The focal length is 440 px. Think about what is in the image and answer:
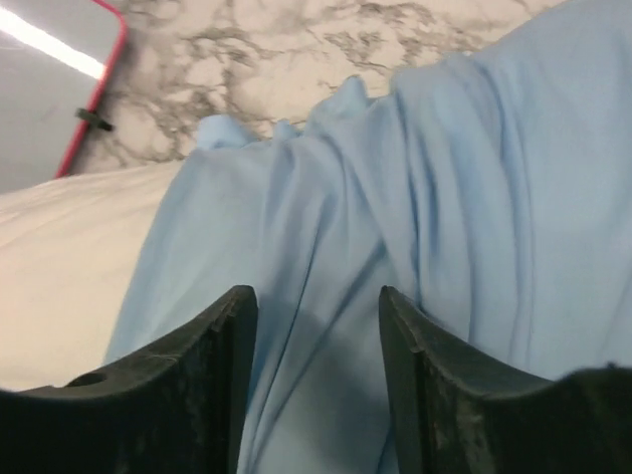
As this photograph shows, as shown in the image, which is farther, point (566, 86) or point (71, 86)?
point (71, 86)

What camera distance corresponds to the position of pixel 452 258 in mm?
172

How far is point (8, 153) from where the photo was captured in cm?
55.1

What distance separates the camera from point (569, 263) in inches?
6.55

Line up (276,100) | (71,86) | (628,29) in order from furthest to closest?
(71,86) > (276,100) > (628,29)

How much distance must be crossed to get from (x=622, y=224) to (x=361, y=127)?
0.381 feet

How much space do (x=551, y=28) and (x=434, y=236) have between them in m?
0.109

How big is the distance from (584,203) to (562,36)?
0.251ft

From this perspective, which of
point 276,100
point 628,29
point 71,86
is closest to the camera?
point 628,29

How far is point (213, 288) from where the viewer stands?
20.3 cm

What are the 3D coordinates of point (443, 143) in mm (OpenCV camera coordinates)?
(54, -40, 184)

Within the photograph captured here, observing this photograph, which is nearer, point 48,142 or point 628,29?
point 628,29

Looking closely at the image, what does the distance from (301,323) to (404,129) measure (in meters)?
0.097

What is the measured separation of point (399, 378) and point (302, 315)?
8.4 cm

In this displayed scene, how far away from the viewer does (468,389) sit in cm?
6.3

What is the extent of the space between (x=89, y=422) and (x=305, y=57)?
1.628 feet

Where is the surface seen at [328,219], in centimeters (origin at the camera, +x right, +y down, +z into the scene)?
(0.6, -0.8, 19.4)

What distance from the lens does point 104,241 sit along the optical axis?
240mm

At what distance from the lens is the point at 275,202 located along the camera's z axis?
0.655ft

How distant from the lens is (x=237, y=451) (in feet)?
0.385

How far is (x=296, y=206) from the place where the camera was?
0.196 m

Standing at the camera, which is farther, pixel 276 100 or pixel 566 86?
pixel 276 100

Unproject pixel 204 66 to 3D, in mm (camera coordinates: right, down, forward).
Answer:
(-138, -212, 547)
